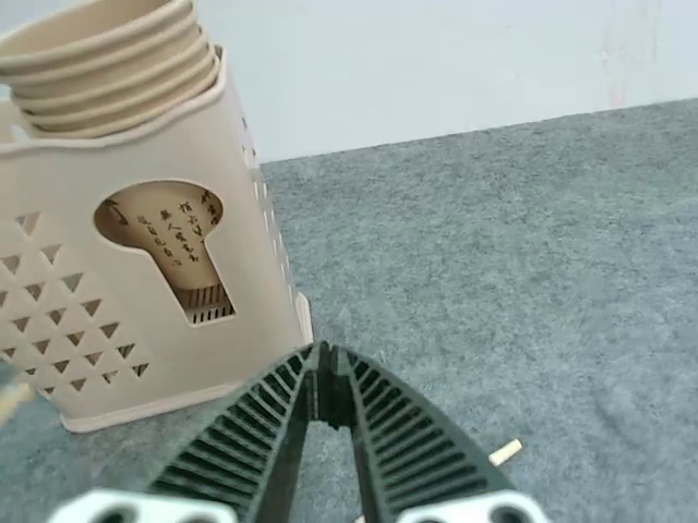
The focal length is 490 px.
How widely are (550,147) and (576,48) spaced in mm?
86

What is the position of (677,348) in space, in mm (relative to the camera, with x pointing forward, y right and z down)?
(248, 159, 43)

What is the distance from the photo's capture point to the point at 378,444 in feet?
0.305

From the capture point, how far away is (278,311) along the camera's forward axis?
0.242 meters

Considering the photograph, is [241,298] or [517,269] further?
[517,269]

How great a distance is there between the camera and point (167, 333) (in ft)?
0.763

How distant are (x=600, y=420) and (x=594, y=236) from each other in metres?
0.137

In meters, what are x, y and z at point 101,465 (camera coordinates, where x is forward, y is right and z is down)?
(0.246, -0.130, 0.102)

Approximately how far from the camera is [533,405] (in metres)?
0.236

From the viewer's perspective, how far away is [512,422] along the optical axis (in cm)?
23.1

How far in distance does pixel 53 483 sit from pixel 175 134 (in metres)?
0.191

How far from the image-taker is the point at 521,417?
23.2 cm

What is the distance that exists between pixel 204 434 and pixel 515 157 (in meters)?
0.375

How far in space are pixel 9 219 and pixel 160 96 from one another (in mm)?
75

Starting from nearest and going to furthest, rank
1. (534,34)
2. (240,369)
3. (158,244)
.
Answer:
(158,244)
(240,369)
(534,34)

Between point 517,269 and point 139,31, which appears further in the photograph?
point 517,269

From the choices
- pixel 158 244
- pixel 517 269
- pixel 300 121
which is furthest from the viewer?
pixel 300 121

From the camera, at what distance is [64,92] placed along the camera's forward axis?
15.6 cm

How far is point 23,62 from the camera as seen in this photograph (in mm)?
150

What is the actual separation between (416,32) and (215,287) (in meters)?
0.288

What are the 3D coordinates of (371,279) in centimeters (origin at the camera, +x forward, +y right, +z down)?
(32.2, 0.6, 1.1)

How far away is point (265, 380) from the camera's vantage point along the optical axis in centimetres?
11.4
